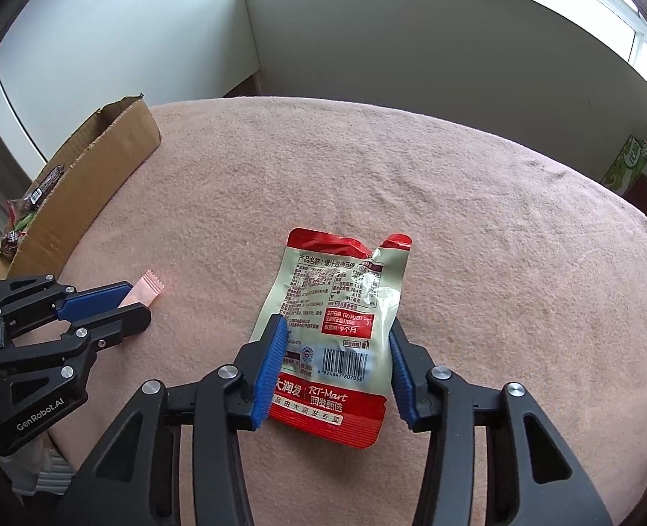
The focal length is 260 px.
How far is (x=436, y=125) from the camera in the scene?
0.660 feet

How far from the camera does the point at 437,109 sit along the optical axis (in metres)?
0.560

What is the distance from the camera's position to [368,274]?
0.117 metres

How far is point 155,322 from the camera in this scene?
0.135 metres

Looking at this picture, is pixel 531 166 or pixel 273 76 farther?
pixel 273 76

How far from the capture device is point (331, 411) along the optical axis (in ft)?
0.317

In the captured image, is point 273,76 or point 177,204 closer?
point 177,204

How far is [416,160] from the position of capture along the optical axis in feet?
0.589

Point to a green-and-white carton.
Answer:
[632,165]

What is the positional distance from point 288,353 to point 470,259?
0.372ft

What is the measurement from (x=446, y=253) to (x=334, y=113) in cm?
16.8

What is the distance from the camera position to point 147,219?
17.8 centimetres

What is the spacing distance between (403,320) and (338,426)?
0.061 m

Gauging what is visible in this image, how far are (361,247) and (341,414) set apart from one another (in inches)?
3.21

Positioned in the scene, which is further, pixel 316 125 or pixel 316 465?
pixel 316 125

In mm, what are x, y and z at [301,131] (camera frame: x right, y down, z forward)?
(-20, -113, 207)

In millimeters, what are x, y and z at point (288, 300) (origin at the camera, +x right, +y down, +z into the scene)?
(-18, 19, 132)

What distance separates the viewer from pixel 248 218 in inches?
6.43
